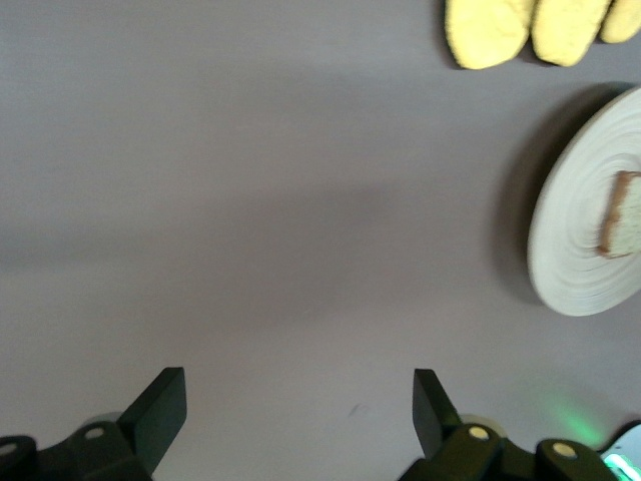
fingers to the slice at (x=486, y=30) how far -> The slice at (x=486, y=30) is 352 mm away.
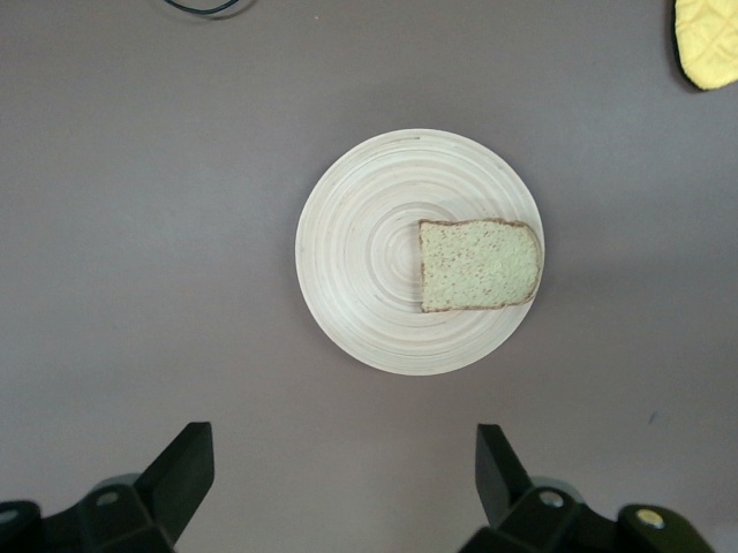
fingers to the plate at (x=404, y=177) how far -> The plate at (x=404, y=177) is 433 mm away.
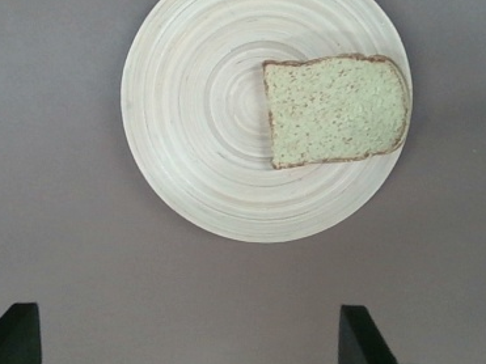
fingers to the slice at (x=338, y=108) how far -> The slice at (x=338, y=108) is 397 mm away.
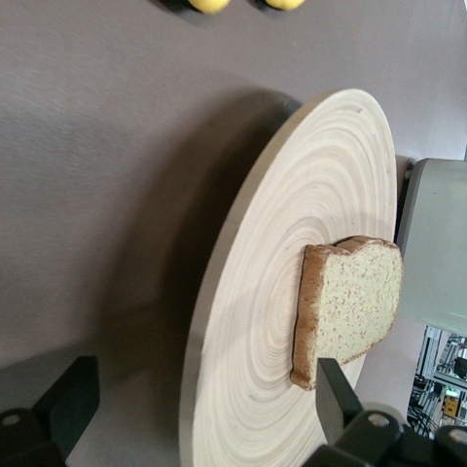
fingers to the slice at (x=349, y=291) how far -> The slice at (x=349, y=291) is 184 mm away.
